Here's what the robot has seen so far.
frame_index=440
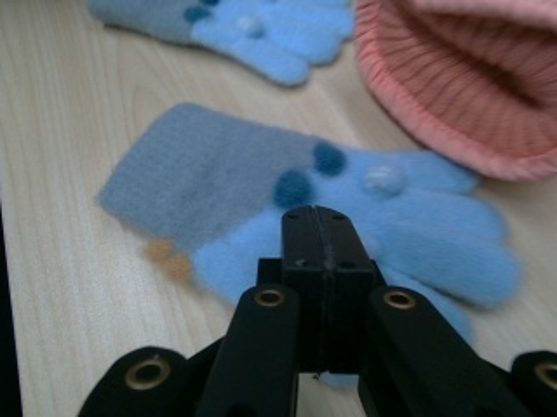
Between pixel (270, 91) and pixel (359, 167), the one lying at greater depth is pixel (270, 91).
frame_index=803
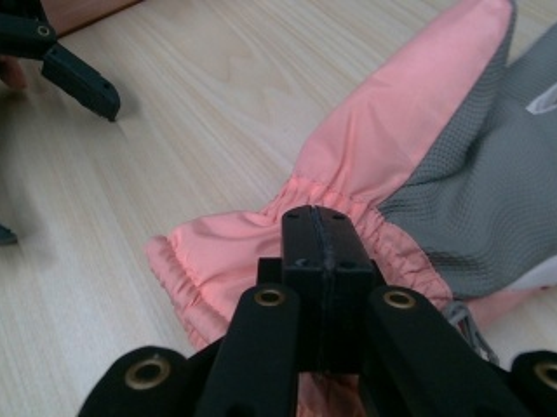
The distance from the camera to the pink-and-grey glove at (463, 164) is 14.0cm.
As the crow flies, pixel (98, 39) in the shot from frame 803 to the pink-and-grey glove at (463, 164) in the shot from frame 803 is 24.0cm.
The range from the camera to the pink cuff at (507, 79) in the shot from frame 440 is 11.8cm.
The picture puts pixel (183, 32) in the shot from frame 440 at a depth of 18.0cm.
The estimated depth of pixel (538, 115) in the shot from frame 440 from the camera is 11.2cm.
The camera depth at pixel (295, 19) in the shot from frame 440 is 18.8cm.
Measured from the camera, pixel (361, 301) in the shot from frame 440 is 7.2cm away.
